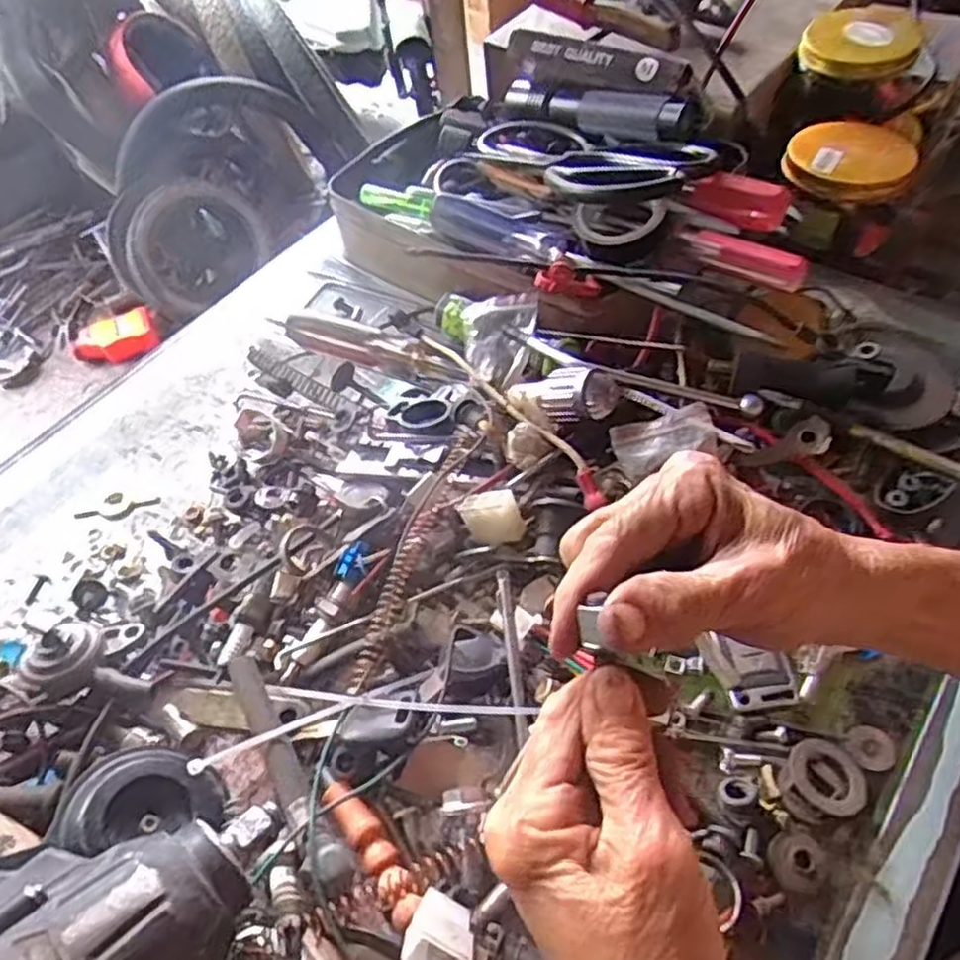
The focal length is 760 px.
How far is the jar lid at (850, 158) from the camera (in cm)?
53.3
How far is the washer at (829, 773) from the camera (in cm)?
33.7
